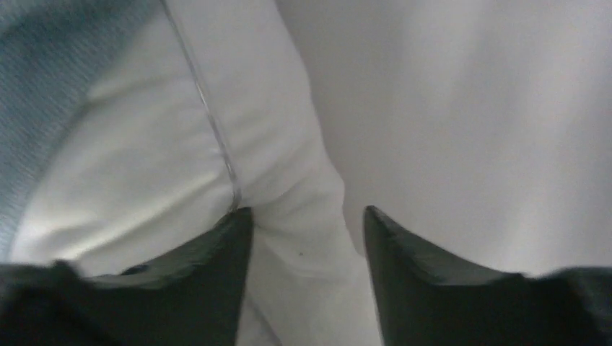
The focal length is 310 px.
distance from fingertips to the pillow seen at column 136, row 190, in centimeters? 7.6cm.
